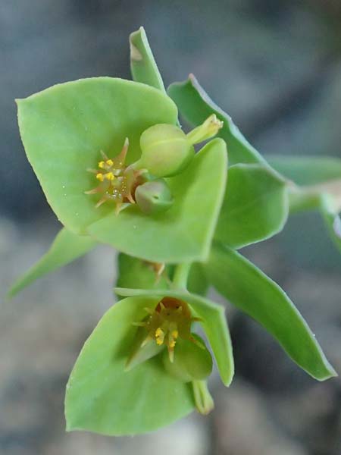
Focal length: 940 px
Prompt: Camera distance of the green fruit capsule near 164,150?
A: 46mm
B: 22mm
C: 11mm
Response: A

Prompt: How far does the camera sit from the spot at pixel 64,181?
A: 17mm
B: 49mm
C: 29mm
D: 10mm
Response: B

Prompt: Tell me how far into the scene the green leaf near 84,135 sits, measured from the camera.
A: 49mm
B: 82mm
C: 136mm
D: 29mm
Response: A

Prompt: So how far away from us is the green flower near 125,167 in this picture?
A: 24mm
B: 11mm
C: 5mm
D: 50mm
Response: D

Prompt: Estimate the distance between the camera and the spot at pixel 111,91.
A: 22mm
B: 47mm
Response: B

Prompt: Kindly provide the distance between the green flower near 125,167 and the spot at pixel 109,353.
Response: 10mm.

